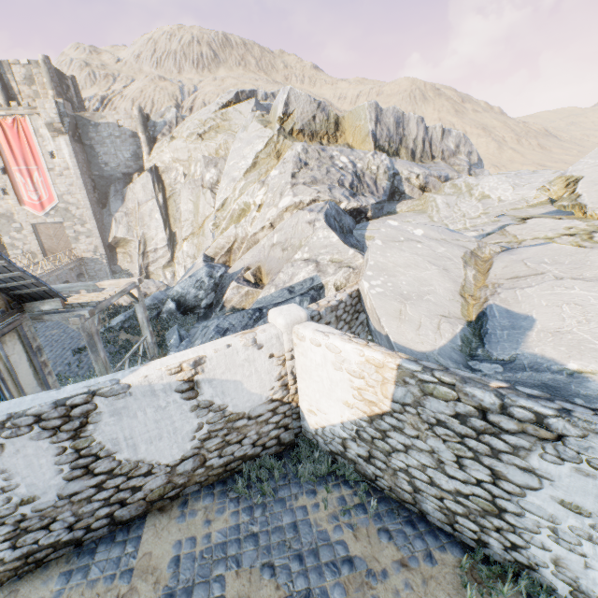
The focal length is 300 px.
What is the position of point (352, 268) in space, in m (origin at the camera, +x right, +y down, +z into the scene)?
(1.68, -0.95, 9.34)

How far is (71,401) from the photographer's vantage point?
4.57 metres

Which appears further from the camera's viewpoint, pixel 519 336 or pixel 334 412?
pixel 334 412

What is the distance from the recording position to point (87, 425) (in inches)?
188

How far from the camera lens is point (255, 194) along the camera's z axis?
1625 centimetres

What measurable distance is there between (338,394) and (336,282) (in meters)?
4.24

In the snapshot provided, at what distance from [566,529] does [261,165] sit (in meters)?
24.2

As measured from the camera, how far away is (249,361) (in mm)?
5793

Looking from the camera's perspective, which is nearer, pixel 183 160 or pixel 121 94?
pixel 183 160

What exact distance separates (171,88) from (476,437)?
3335 inches

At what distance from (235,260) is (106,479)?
13098mm

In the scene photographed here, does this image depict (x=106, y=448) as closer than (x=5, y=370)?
Yes

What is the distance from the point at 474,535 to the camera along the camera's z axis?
474cm

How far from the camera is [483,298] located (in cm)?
626

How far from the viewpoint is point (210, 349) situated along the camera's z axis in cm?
546

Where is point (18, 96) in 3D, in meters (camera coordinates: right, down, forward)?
(-29.38, -21.16, 31.28)

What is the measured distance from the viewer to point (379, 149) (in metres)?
22.1

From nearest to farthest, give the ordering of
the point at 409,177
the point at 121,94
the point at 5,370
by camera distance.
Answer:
the point at 5,370 < the point at 409,177 < the point at 121,94

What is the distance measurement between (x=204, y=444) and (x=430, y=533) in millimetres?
4317

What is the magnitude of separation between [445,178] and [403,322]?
19.2m

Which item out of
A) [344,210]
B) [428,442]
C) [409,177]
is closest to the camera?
[428,442]

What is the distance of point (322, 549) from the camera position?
16.3ft

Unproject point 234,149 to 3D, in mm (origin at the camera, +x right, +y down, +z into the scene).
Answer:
(-5194, -12095, 24266)
